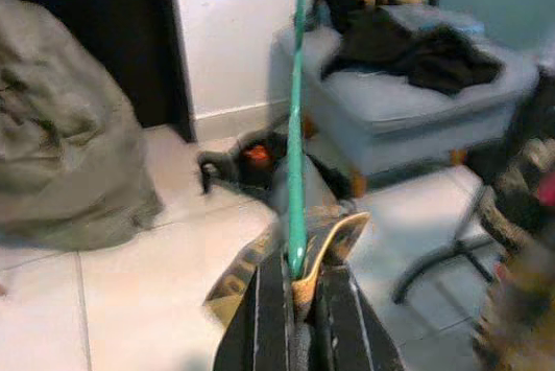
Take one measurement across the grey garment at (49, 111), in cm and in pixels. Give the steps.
True size ~ 53.5 cm
Opposite edges: (49, 14), (49, 245)
Apparent size = 245 - 14 = 231 px
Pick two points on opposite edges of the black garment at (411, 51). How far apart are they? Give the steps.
True size ~ 38.0 cm
Opposite edges: (341, 42), (500, 63)
Apparent size = sqrt((500 - 341)**2 + (63 - 42)**2) = 160 px
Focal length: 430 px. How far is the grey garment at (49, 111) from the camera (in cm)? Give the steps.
Distance from the camera = focal length * true size / apparent size = 430 * 53.5 / 231 = 99.6 cm
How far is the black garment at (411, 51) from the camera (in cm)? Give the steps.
Distance from the camera = focal length * true size / apparent size = 430 * 38.0 / 160 = 102.1 cm
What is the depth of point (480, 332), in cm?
75.0
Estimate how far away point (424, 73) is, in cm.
100.1
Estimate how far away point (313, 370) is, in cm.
7.7
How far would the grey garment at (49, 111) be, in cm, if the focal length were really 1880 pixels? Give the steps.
Distance from the camera = focal length * true size / apparent size = 1880 * 53.5 / 231 = 435.4 cm
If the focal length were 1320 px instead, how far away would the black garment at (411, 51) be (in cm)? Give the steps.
Distance from the camera = focal length * true size / apparent size = 1320 * 38.0 / 160 = 313.5 cm
